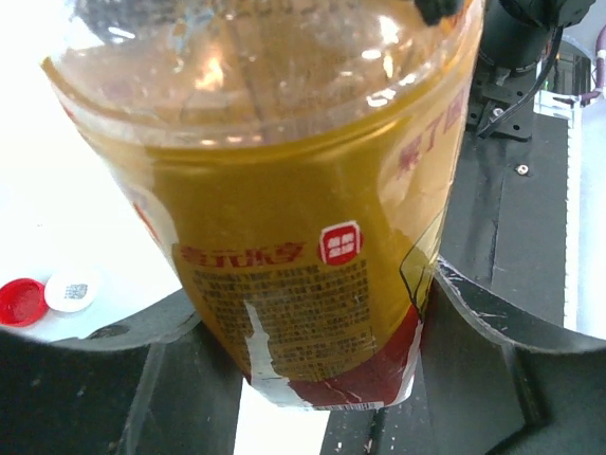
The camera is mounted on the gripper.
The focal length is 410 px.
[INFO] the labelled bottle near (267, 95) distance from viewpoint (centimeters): 5
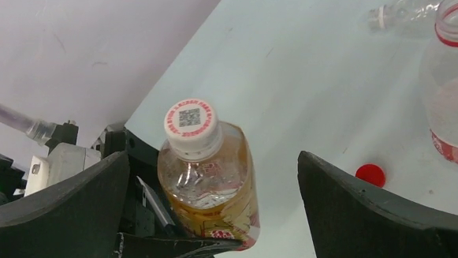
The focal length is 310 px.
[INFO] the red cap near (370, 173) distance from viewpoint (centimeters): 37
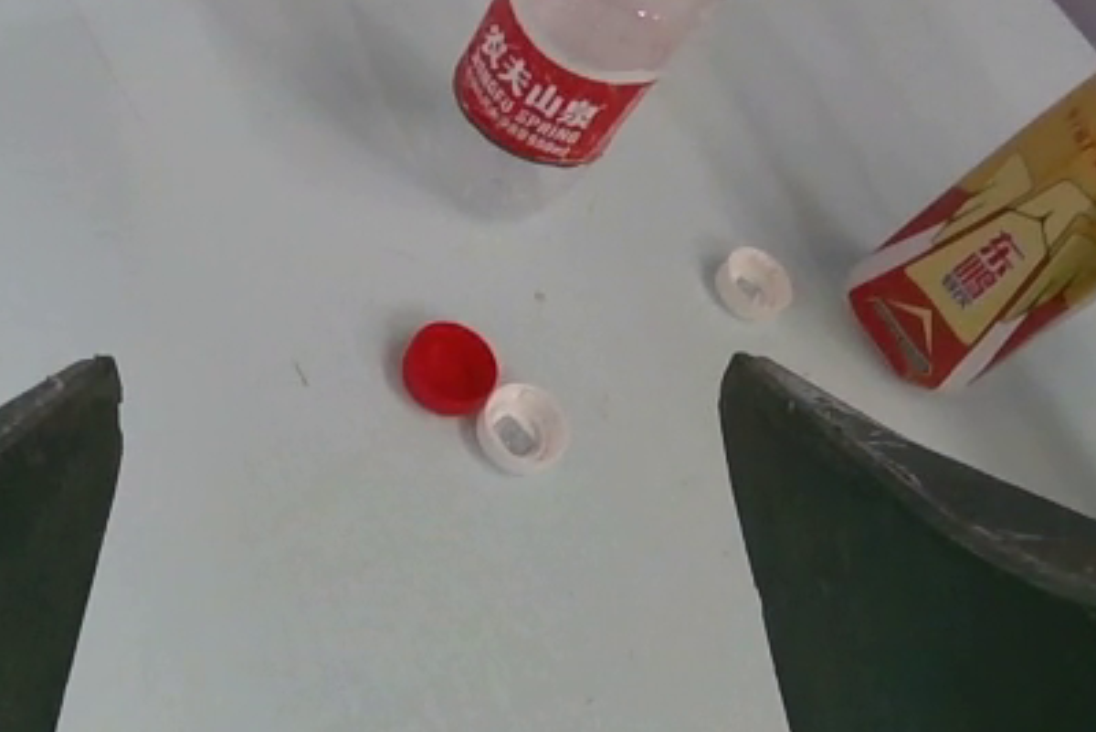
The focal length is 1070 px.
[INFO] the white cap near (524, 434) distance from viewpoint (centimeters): 37
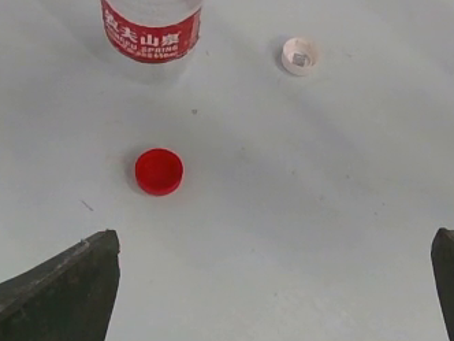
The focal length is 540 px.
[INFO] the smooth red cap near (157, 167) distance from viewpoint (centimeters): 37
